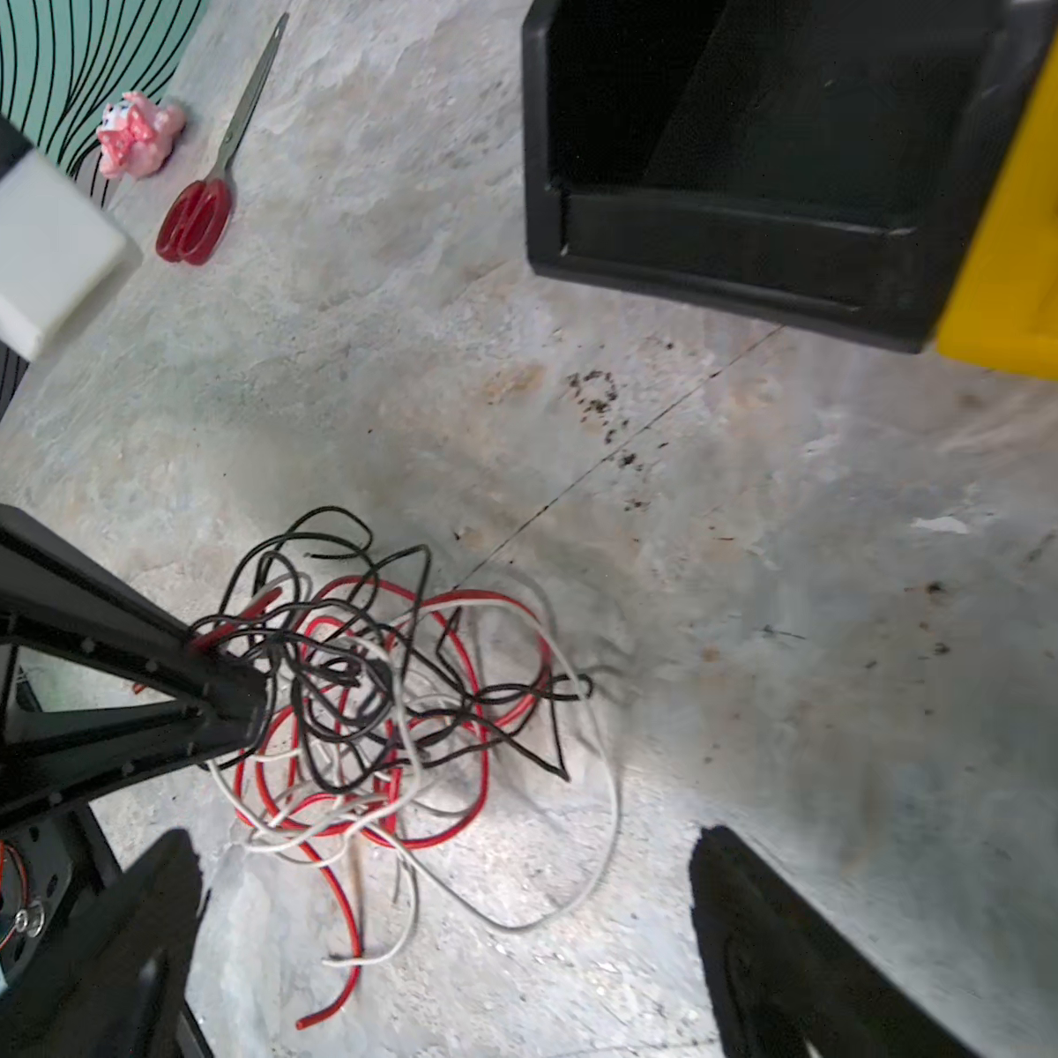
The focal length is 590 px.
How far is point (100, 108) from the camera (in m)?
0.504
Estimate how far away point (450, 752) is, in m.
0.213
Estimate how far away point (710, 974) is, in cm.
8.7
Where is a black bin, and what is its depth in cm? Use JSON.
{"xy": [766, 148], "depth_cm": 20.3}
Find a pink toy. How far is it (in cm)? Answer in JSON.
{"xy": [137, 126], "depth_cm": 41.0}
